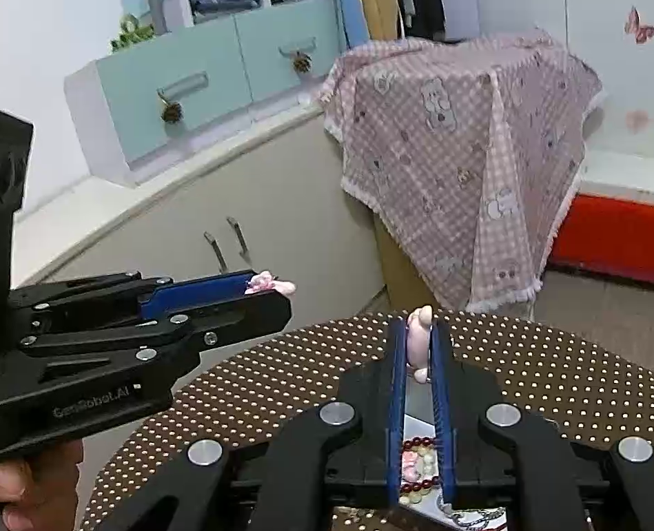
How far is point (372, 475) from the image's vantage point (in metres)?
0.066

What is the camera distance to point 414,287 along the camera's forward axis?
52.59 inches

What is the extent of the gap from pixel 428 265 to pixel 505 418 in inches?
44.57

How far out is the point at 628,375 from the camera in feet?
0.971

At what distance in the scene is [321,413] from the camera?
8.0 cm

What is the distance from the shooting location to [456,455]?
2.68 inches

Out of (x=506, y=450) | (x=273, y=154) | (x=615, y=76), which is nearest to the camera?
(x=506, y=450)

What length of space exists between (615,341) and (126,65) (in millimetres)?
1500

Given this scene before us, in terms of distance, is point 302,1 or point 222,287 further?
point 302,1

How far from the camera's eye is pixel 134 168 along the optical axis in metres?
0.854

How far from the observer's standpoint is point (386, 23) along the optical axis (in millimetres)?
1147

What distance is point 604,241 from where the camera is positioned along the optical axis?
1.173 metres

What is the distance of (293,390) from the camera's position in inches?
15.88

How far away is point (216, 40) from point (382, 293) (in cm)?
98.1

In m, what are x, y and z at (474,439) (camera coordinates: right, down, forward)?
(0.026, 0.033, 0.071)

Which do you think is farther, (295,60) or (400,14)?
(400,14)

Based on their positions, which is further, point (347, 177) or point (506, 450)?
point (347, 177)

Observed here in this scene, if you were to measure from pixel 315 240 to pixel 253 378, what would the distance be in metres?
0.772

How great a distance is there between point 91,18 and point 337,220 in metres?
0.961

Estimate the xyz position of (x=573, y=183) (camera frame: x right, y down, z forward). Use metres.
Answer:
(0.773, -0.255, 1.169)

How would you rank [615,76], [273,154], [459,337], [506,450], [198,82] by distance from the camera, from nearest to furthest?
[506,450], [459,337], [198,82], [273,154], [615,76]

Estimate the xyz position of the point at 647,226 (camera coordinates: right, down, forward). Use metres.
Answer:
(0.981, -0.105, 1.042)

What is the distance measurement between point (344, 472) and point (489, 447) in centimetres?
2.6
